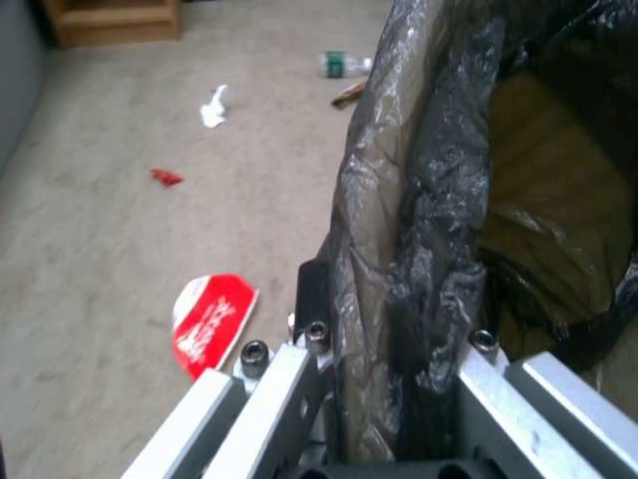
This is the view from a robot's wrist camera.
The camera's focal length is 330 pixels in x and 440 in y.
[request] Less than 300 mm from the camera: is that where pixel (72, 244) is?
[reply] No.
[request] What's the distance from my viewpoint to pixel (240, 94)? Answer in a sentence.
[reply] In this image, the depth of pixel (240, 94) is roughly 1050 mm.
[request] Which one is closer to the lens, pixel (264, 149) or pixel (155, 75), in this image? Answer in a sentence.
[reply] Weighing pixel (264, 149) against pixel (155, 75) for camera distance, the nearer is pixel (264, 149).
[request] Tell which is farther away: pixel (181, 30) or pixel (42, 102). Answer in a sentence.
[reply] Depth comparison of pixel (181, 30) and pixel (42, 102): the farther is pixel (181, 30).
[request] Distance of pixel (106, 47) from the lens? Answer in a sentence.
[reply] The range from the camera to pixel (106, 47) is 1205 mm.
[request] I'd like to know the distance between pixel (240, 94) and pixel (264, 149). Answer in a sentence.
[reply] Pixel (240, 94) and pixel (264, 149) are 257 mm apart.
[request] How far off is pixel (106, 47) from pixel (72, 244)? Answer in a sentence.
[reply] In the real scene, pixel (72, 244) and pixel (106, 47) are separated by 763 mm, point to point.
